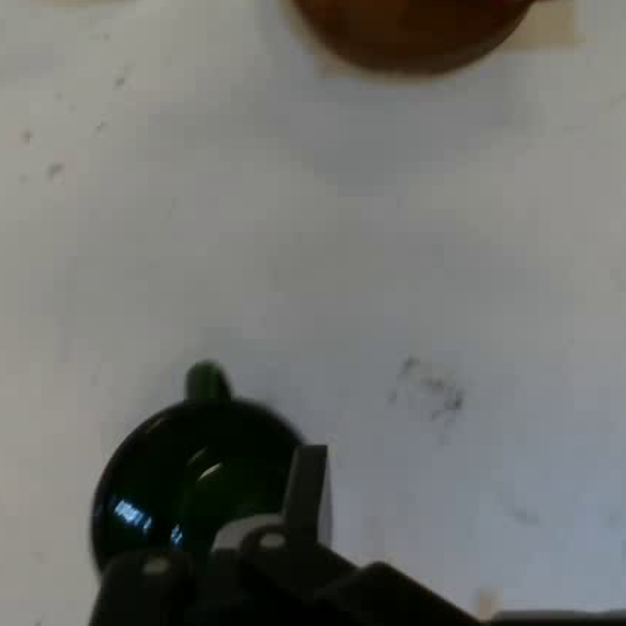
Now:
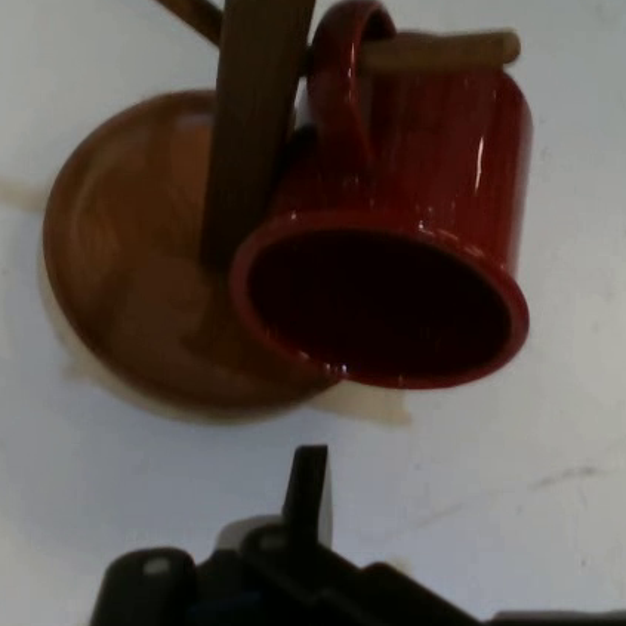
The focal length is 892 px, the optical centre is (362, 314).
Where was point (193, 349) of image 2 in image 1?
[403, 32]
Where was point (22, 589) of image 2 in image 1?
[337, 205]
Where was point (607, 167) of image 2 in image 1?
out of view
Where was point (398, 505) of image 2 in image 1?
[583, 99]
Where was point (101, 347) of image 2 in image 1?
[340, 46]
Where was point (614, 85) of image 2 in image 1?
out of view
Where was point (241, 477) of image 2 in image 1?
[462, 108]
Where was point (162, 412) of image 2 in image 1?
[393, 80]
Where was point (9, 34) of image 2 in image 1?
out of view
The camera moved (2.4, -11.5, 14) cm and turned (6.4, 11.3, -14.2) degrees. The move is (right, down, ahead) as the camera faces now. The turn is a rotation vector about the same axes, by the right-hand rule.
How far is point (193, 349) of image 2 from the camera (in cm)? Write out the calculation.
Match in image 1: (403, 32)
Lens distortion: small
Corrected for the turn = (403, 32) rotated by (-6.4, -11.3, 14.2) degrees = (284, 133)
Disparity in y = 133 - 349 = -216 px
Pixels from centre = 133 - 314 = -181 px
Depth = (focal length × move down - pixels from centre × move ahead) / disparity = (892 × (-11.5) - (-181) × 14) / (-216) = (-10258 - (-2534)) / (-216) = -7724 / (-216) = 35.8 cm
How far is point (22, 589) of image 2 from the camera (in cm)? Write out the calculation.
Match in image 1: (337, 205)
Lens distortion: small
Corrected for the turn = (337, 205) rotated by (-6.4, -11.3, 14.2) degrees = (176, 278)
Disparity in y = 278 - 589 = -311 px
Pixels from centre = 278 - 314 = -36 px
Depth = (focal length × move down - pixels from centre × move ahead) / disparity = (892 × (-11.5) - (-36) × 14) / (-311) = (-10258 - (-504)) / (-311) = -9754 / (-311) = 31.4 cm
